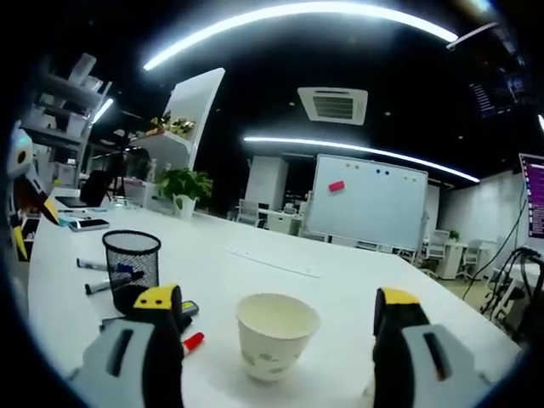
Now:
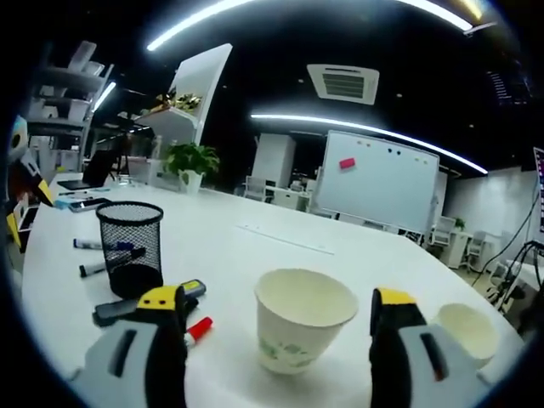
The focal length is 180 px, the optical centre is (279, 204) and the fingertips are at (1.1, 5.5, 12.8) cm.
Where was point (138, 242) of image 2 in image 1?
[139, 268]
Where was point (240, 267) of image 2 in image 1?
[229, 290]
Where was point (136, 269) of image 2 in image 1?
[136, 290]
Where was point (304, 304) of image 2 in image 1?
[275, 322]
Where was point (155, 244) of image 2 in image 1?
[153, 270]
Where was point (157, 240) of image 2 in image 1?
[156, 266]
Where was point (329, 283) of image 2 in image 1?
[299, 306]
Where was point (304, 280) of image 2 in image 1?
[279, 304]
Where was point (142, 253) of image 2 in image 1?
[141, 276]
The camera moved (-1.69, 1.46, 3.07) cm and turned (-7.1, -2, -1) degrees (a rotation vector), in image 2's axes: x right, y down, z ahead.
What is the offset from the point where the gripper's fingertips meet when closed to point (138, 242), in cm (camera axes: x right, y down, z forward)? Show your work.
Match in image 1: (139, 268)
Lens distortion: too large to triangulate
Depth by eye ≈ 13.3 cm
Right of the camera ≈ -14.0 cm
Down from the camera ≈ 3.8 cm
Offset = (right, down, depth) − fingertips = (-14.0, 3.8, 13.3) − (1.1, 5.5, 12.8) = (-15.1, -1.7, 0.5) cm
Would closing now pinch that exact spot? no
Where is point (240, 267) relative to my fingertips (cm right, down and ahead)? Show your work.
Match in image 1: (229, 290)
Lens distortion: too large to triangulate
Depth by eye ≈ 29.0 cm
Right of the camera ≈ -6.8 cm
Down from the camera ≈ 10.8 cm
Offset = (right, down, depth) − fingertips = (-6.8, 10.8, 29.0) − (1.1, 5.5, 12.8) = (-7.9, 5.3, 16.2) cm
Would closing now pinch that exact spot? no
